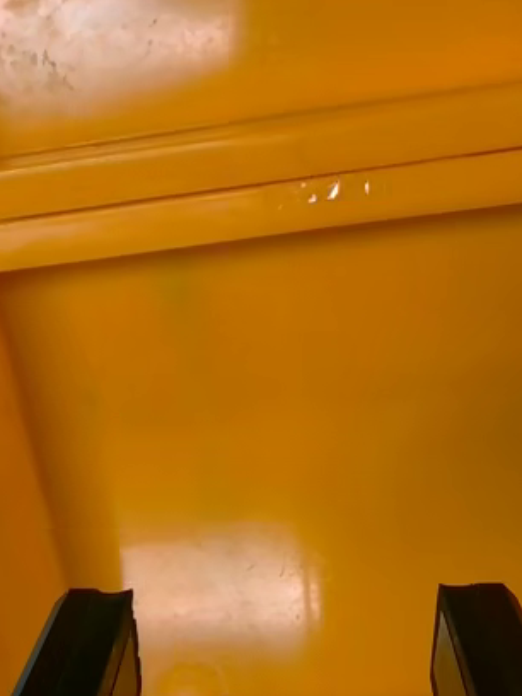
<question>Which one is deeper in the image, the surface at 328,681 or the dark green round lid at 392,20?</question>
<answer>No dark green round lid in this image</answer>
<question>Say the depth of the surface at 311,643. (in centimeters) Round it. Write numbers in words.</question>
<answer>Thirty-two centimetres</answer>
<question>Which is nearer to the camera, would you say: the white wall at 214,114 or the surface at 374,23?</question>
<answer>No white wall visible</answer>
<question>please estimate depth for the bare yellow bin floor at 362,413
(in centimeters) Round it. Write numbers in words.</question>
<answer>Twenty-eight centimetres</answer>
